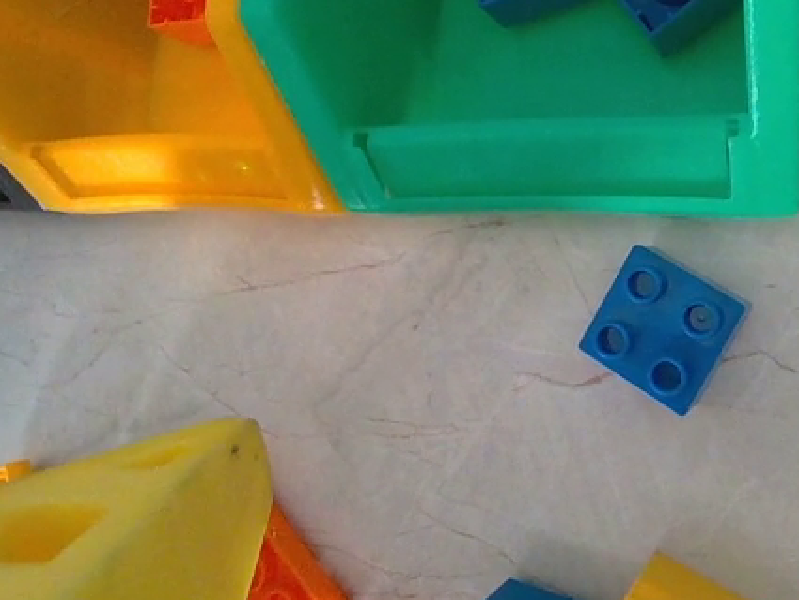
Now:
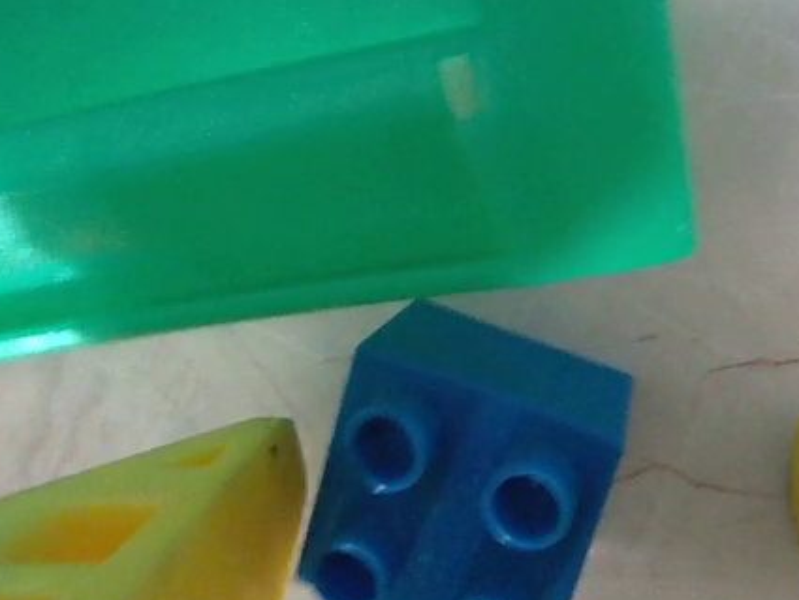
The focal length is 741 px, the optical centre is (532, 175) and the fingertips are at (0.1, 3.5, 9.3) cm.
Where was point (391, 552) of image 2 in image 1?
[632, 333]
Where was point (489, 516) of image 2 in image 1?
[687, 324]
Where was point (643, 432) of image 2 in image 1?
[758, 334]
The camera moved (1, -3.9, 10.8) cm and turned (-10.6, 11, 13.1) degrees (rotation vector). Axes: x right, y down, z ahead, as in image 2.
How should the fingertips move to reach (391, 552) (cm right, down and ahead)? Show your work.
Match in image 1: (632, 333)
Lens distortion: small
With the camera's turn undone = (632, 333) rotated by (10.6, -11, -13.1) degrees = (506, 184)
Disparity in y = 184 - 552 = -368 px
Pixels from centre = 184 - 175 = 9 px
Depth = (focal length * move down - pixels from centre * move ahead) / disparity = (741 * (-3.9) - 9 * 10.8) / (-368) = (-2889.9 - 97.2) / (-368) = -2987.1 / (-368) = 8.1 cm
Right of the camera = (x - centre x) * depth / focal length = (391 - 532) * 8.1 / 741 = -1.5 cm
Down from the camera = (y - centre y) * depth / focal length = (552 - 175) * 8.1 / 741 = 4.1 cm
From the fingertips = (right, down, depth) - fingertips = (-1.5, 4.1, 8.1) - (0.1, 3.5, 9.3) = (-1.6, 0.6, -1.2) cm
Between the fingers? yes
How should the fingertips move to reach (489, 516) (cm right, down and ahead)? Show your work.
Match in image 1: (687, 324)
Lens distortion: small
With the camera's turn undone = (687, 324) rotated by (10.6, -11, -13.1) degrees = (555, 162)
Disparity in y = 162 - 516 = -354 px
Pixels from centre = 162 - 175 = -13 px
Depth = (focal length * move down - pixels from centre * move ahead) / disparity = (741 * (-3.9) - (-13) * 10.8) / (-354) = (-2889.9 - (-140.4)) / (-354) = -2749.5 / (-354) = 7.8 cm
Right of the camera = (x - centre x) * depth / focal length = (489 - 532) * 7.8 / 741 = -0.5 cm
Down from the camera = (y - centre y) * depth / focal length = (516 - 175) * 7.8 / 741 = 3.6 cm
From the fingertips = (right, down, depth) - fingertips = (-0.5, 3.6, 7.8) - (0.1, 3.5, 9.3) = (-0.6, 0.1, -1.5) cm
Between the fingers? yes
